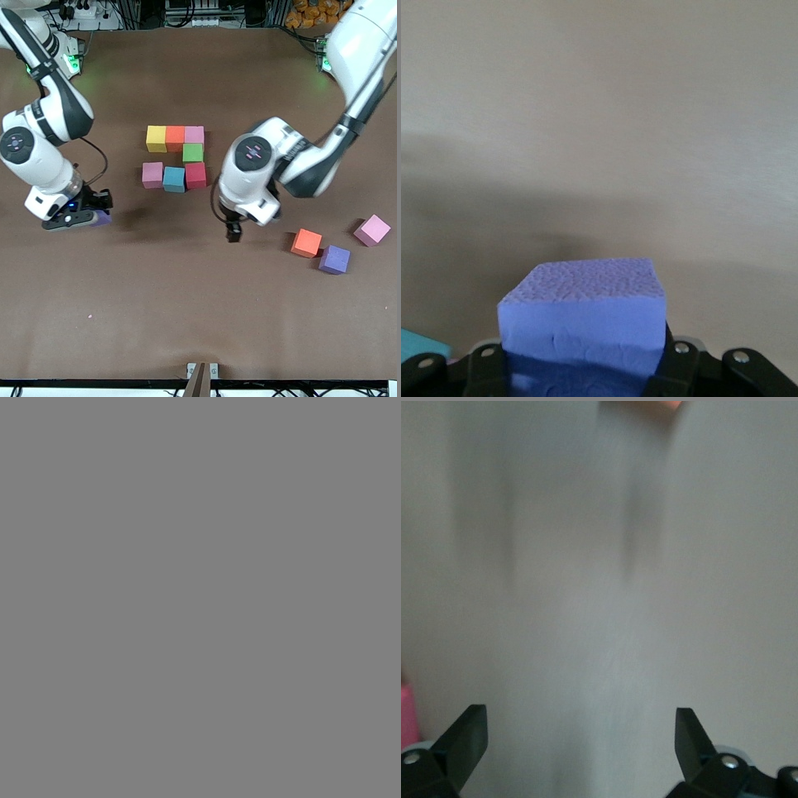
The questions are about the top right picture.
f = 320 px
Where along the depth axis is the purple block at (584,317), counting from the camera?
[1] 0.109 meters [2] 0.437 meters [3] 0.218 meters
1
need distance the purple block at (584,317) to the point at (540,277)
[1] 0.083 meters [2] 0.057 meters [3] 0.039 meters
3
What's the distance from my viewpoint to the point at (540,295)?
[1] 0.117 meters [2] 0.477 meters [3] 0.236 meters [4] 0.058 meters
1
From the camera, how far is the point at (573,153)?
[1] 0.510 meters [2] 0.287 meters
2
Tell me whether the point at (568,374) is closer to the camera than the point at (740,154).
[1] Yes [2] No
1
